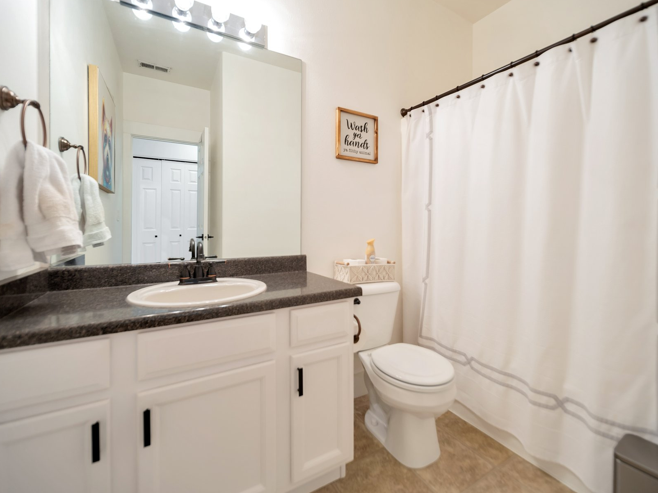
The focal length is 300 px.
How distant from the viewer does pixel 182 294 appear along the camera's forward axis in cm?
126

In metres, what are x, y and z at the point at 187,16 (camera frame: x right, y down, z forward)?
(-0.66, -1.09, 1.38)

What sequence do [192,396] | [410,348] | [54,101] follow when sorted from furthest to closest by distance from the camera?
[410,348]
[54,101]
[192,396]

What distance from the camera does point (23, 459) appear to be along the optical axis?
31.5 inches

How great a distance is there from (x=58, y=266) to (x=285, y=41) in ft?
4.98

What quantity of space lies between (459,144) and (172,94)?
1521mm

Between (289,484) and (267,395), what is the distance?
377 mm

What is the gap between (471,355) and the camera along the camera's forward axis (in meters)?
1.64

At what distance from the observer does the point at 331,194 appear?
179 cm

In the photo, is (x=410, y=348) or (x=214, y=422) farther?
(x=410, y=348)

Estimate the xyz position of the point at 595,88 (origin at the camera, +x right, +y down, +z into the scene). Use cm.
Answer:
(108, -64, 112)

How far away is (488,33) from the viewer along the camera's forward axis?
2.15 m

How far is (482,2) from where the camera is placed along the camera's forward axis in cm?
202

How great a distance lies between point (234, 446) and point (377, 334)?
35.7 inches

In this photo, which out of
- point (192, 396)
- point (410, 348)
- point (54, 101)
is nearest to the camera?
point (192, 396)

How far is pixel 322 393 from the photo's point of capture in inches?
47.2

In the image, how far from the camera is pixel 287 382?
113 cm

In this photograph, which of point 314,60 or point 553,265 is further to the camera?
point 314,60

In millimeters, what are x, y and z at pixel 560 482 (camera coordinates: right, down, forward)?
(1015, 1022, 1282)

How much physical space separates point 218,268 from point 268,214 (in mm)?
373

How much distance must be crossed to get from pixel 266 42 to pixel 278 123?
430mm

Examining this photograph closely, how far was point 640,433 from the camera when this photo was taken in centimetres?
104

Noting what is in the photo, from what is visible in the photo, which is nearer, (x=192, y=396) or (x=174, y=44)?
(x=192, y=396)
